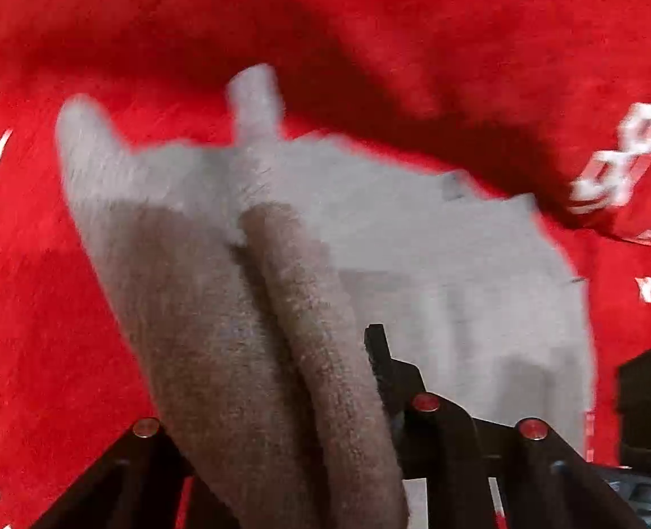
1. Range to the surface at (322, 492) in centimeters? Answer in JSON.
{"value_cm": 6.4}
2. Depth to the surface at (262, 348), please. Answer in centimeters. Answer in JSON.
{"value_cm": 8.1}
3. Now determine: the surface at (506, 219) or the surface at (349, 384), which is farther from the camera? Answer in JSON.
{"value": "surface at (506, 219)"}
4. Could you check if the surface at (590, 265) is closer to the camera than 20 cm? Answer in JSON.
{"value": false}
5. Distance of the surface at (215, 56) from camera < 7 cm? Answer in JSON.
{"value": false}
